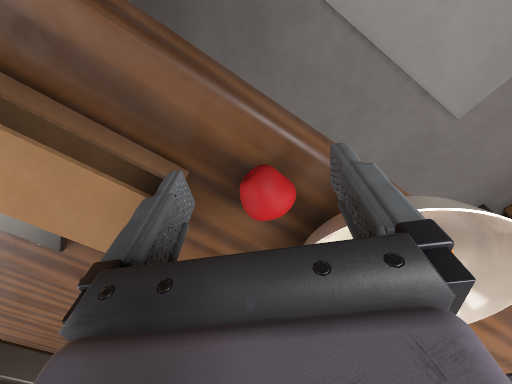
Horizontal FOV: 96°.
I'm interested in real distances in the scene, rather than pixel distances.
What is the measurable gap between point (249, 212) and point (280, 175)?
42mm

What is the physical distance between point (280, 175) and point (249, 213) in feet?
0.141

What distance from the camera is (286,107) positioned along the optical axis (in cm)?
94.6

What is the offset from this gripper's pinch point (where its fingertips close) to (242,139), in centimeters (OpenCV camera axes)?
(-1.3, -3.6, 5.0)

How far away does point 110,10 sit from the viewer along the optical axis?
6.26 inches

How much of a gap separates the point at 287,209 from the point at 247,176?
0.046 meters

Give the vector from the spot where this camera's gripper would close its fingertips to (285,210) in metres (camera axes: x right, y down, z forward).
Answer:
(0.025, 0.027, 0.045)

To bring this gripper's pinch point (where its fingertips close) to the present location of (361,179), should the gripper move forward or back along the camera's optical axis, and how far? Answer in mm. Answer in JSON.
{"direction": "back", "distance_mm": 48}

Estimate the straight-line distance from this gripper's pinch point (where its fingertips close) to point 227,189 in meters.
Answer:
0.092

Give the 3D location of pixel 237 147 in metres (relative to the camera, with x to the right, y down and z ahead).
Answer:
(-0.017, -0.040, 0.208)

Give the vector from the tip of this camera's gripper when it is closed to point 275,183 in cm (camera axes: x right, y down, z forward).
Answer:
(1.5, 0.4, 3.6)

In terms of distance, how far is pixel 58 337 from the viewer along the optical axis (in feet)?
1.956

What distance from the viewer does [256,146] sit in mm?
206

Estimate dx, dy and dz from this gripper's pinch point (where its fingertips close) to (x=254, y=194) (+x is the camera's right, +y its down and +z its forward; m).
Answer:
(-0.002, 0.013, 0.036)

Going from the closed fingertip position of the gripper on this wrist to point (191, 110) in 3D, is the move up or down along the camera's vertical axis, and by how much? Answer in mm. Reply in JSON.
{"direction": "up", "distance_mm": 57}

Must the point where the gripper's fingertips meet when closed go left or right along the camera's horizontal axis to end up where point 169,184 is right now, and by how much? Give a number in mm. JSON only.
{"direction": "left", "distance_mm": 52}

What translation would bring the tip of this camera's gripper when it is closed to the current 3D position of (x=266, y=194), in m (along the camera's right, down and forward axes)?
(0.008, 0.013, 0.034)

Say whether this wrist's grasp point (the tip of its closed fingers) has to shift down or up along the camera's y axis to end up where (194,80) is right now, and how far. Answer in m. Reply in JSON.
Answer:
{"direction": "up", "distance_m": 0.075}

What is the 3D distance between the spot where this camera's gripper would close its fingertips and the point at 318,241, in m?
0.085

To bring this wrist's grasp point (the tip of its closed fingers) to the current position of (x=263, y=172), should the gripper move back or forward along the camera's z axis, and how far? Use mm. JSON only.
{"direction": "forward", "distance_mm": 36}
